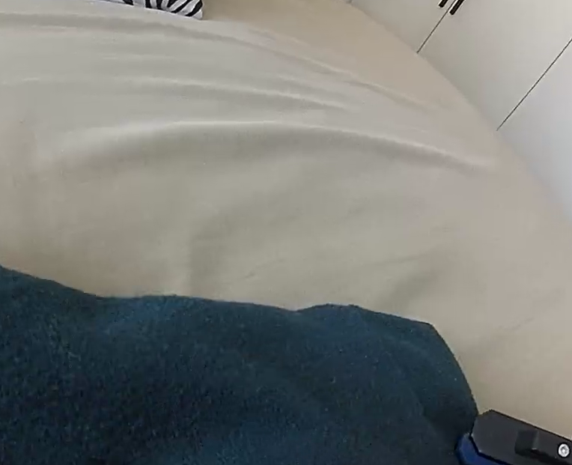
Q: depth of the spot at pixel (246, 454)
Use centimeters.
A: 11.4 centimeters
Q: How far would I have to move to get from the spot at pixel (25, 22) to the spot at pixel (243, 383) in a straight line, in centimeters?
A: 32.5 centimeters
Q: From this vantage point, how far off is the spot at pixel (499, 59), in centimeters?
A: 157.8 centimeters
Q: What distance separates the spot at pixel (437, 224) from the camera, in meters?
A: 0.334 meters
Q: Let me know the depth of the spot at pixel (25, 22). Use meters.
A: 0.290 meters
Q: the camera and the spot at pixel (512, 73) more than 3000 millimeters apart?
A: No
